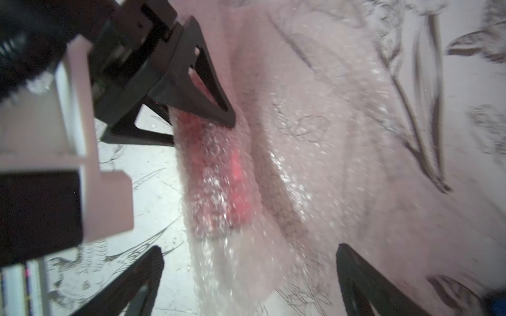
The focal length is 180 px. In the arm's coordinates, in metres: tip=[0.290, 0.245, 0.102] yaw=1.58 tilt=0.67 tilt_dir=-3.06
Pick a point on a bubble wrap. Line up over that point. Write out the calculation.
Bubble wrap: pixel (329, 164)
Going straight down, the gripper lands at: (255, 226)
Gap right in the image ≈ 0.080 m
Gap up in the image ≈ 0.060 m
Image right, in the arm's axes = (cos(yaw), sin(yaw)) = (cos(1.58), sin(1.58)) = (-0.009, 1.000)
Image up, in the arm's axes = (-sin(yaw), cos(yaw)) = (-1.000, -0.009)
Move = gap right × image right + gap up × image up = 0.080 × (-0.009, 1.000) + 0.060 × (-1.000, -0.009) = (-0.061, 0.079) m
Target = tip + move = (0.290, 0.245) + (-0.061, 0.079) = (0.229, 0.324) m
Length of the move = √((-0.061)² + 0.079²) = 0.100 m
Lined up before moving (within 0.02 m)? 0.100 ≥ 0.02, so no
